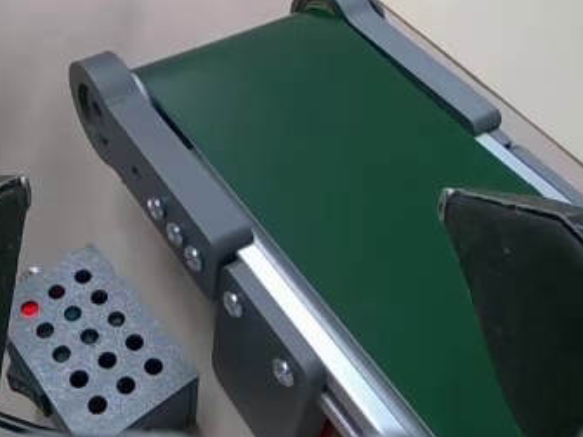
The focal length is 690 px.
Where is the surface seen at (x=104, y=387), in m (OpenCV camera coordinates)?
(-0.051, 0.046, 0.186)

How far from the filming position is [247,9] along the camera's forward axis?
1.146 ft

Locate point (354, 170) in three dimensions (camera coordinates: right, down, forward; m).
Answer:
(0.018, -0.014, 0.207)

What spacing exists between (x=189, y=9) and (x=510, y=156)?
0.19 m

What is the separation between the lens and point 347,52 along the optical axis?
24.4cm

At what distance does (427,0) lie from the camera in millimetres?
373

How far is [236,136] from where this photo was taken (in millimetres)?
209

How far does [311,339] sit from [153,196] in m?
0.06

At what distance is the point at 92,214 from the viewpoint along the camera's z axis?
0.841 feet

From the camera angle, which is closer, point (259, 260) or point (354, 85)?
point (259, 260)

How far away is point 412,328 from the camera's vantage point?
17.5 centimetres

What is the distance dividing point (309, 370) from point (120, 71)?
0.366 feet

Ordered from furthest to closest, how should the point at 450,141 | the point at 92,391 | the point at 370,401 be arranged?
1. the point at 450,141
2. the point at 92,391
3. the point at 370,401

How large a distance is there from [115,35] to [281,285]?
19.7 centimetres

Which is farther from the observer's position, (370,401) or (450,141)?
(450,141)

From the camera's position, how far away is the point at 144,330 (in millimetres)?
199

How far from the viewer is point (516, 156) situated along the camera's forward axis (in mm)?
222

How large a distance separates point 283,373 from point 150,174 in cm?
6.7

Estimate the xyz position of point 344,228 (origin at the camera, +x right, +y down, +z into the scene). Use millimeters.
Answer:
(14, 2, 192)

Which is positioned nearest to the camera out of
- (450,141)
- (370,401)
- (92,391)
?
(370,401)

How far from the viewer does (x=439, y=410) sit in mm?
163

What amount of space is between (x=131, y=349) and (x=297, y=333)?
58 millimetres
